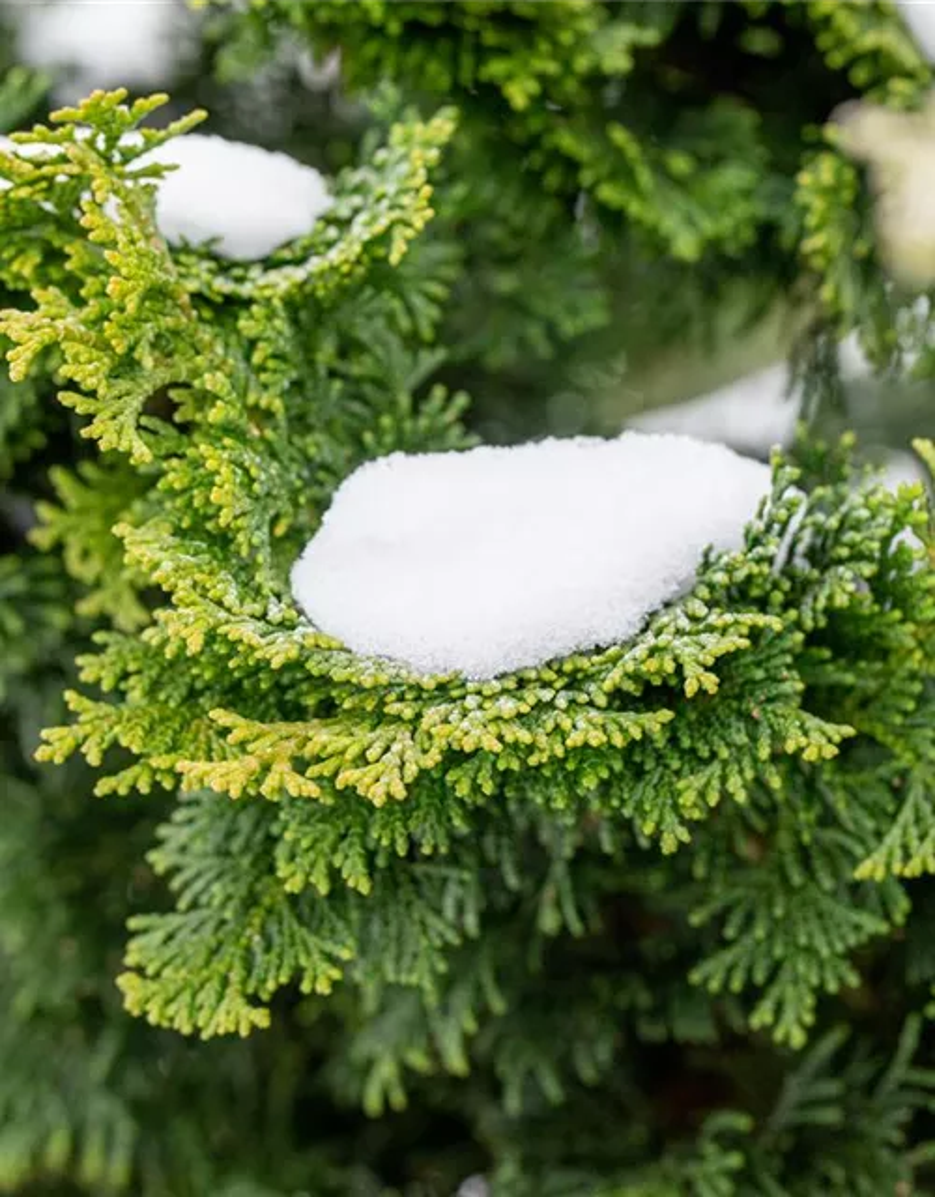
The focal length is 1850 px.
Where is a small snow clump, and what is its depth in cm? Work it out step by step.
Location: (520, 548)
Opposite edges: (296, 593), (767, 492)
Size in the image = √((767 − 296)² + (593 − 492)²) = 482 px
True size ≈ 8.0 cm
Depth = focal length × true size ÷ size in the image = 1850 × 8.0 ÷ 482 = 30.7 cm
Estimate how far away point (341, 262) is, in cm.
31.3
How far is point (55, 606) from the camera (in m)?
0.390
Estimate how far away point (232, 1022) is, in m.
0.302
